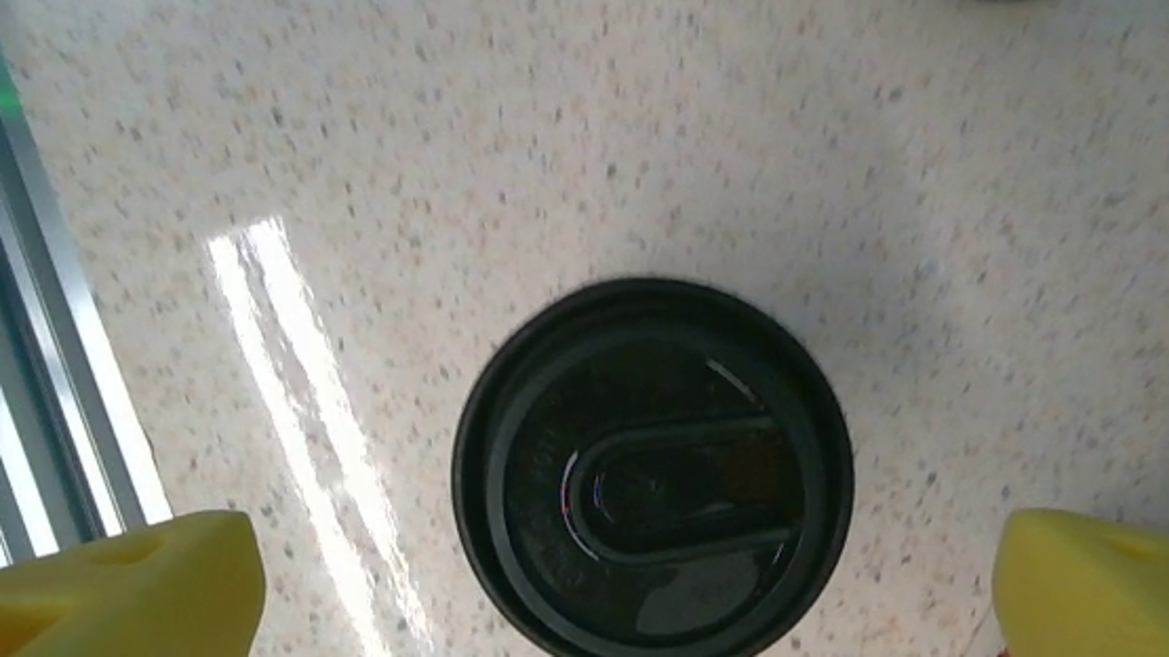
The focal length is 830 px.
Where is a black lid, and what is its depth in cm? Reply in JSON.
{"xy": [656, 466], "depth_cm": 17.3}
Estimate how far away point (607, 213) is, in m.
0.295
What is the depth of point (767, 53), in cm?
29.7
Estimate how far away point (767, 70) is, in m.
0.296
